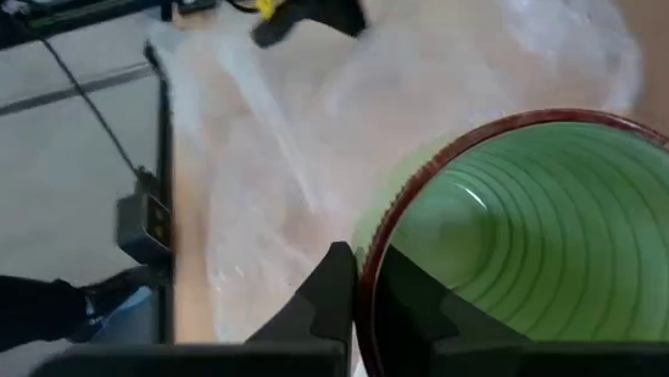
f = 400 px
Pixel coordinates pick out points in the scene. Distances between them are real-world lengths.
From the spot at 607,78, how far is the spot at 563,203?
I get 339mm.
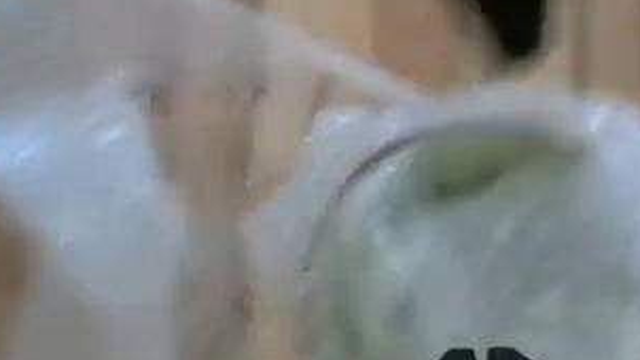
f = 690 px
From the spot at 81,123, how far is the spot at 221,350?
I get 130mm.
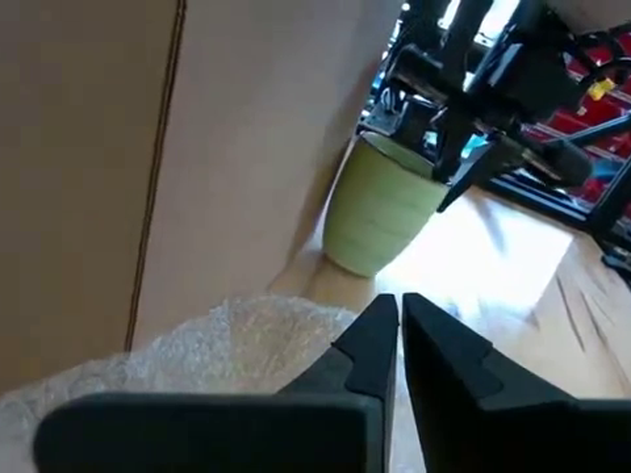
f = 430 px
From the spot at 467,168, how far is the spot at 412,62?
I get 95mm.
